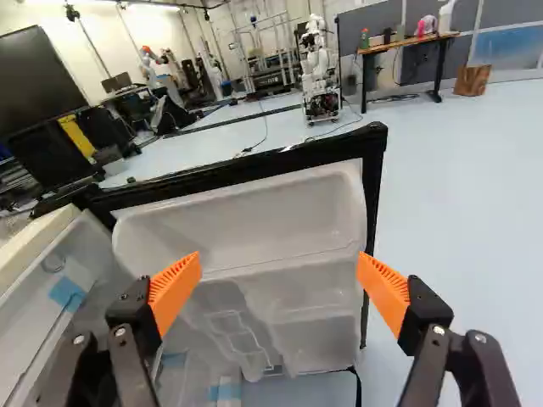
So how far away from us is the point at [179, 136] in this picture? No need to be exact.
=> 4.2 metres
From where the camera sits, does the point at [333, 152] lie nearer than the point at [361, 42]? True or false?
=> True
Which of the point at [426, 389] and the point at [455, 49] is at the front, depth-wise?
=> The point at [426, 389]
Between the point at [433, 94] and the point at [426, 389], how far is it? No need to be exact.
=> 3.7 metres
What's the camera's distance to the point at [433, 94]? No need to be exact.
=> 2.7 metres
